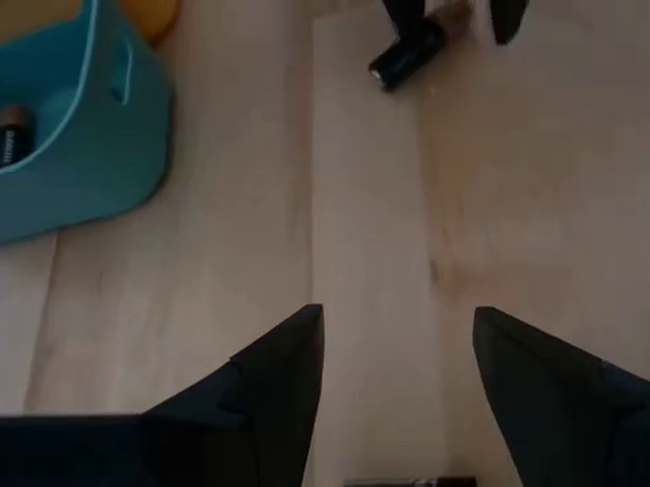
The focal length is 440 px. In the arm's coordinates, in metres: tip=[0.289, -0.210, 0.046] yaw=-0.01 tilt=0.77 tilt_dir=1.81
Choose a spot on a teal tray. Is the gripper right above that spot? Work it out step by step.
Teal tray: at (81, 163)
Spot straight below the gripper: (420, 356)
Error right in the image ≈ -0.123 m
Error up in the image ≈ 0.072 m
Image right, in the arm's axes = (cos(yaw), sin(yaw)) = (cos(-0.01), sin(-0.01)) = (1.000, -0.010)
Image up, in the arm's axes = (-sin(yaw), cos(yaw)) = (0.010, 1.000)
Move = error right × image right + error up × image up = -0.123 × (1.000, -0.010) + 0.072 × (0.010, 1.000) = (-0.122, 0.073) m
New position = tip + move = (0.289, -0.210) + (-0.122, 0.073) = (0.167, -0.137) m
Length of the move = √((-0.122)² + 0.073²) = 0.142 m
Lined up (within 0.02 m)? 0.142 ≥ 0.02, so no
